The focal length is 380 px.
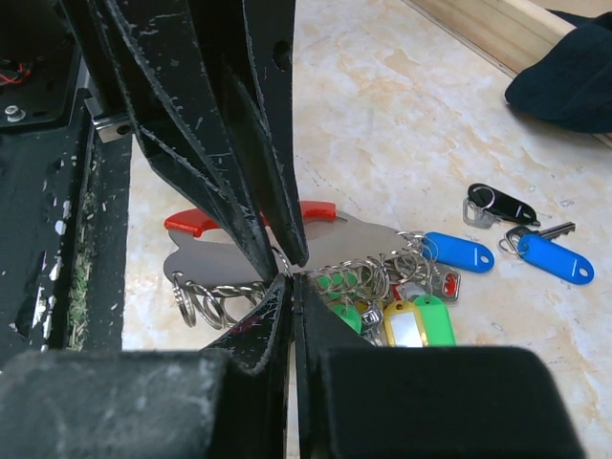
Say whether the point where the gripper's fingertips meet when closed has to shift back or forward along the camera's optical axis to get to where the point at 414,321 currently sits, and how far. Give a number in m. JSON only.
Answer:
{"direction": "forward", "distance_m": 0.067}

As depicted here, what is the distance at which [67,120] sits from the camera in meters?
0.305

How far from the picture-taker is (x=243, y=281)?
186 mm

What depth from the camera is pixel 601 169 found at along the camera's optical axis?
0.930 feet

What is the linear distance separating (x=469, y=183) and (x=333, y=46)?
0.192 meters

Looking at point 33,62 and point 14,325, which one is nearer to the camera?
point 14,325

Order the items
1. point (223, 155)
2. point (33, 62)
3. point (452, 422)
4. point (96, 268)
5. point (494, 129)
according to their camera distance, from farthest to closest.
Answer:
point (33, 62) → point (494, 129) → point (96, 268) → point (223, 155) → point (452, 422)

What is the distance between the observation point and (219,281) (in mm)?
189

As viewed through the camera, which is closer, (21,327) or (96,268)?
(21,327)

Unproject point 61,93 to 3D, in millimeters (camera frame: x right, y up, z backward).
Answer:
(-205, 117, -311)

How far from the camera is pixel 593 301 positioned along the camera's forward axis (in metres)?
0.230

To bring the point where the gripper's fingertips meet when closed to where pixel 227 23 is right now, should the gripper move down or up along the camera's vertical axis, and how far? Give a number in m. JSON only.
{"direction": "up", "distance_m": 0.084}

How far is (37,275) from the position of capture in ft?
0.778

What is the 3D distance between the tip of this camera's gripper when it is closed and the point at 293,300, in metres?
0.033

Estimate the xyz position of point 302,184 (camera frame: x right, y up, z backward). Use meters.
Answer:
(-0.002, 0.036, -0.276)

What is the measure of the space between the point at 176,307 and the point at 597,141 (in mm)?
343

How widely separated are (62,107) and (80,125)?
2.0 centimetres

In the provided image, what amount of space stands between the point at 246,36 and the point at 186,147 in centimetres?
5.0

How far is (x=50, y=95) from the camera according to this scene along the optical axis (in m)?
0.309

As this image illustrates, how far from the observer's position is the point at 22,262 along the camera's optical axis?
0.791ft

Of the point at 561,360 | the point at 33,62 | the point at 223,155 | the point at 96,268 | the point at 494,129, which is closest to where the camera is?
the point at 223,155

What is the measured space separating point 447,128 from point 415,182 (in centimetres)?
6.5

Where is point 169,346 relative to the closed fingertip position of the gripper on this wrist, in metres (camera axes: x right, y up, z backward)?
(-0.075, -0.046, -0.067)

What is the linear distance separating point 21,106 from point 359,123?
0.905 feet

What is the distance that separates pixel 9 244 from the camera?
24.7 cm

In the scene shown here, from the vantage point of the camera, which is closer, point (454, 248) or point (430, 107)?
point (454, 248)

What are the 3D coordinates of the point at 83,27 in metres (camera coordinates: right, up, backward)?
(-0.074, 0.068, -0.122)
